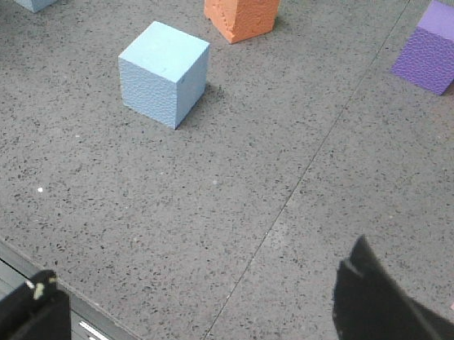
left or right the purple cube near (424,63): right
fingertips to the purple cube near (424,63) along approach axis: 13.7 inches
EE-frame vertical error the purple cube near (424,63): up 1.7 inches
